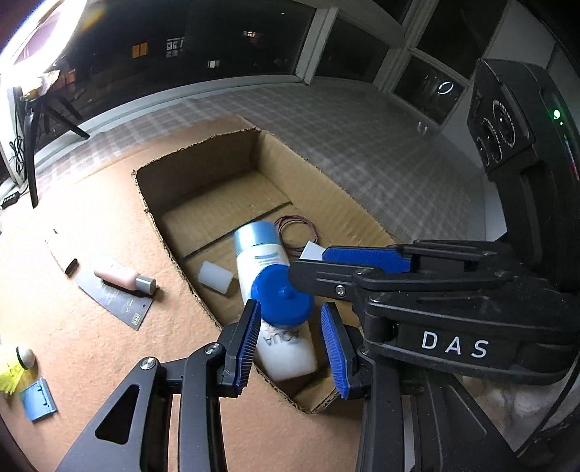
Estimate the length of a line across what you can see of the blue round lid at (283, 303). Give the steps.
True size: about 4.7 cm
Endpoints: (259, 273), (301, 324)
Size in the image = sqrt((301 - 259)^2 + (324 - 273)^2) = 66 px
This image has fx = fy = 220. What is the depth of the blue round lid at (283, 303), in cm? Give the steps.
Distance from the camera = focal length * true size / size in the image = 220 * 4.7 / 66 = 15.7 cm
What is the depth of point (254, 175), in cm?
28.8
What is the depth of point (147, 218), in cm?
22.1
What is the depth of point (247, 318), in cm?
10.1
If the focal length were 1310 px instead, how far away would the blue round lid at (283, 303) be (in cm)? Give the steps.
Distance from the camera = focal length * true size / size in the image = 1310 * 4.7 / 66 = 93.3 cm
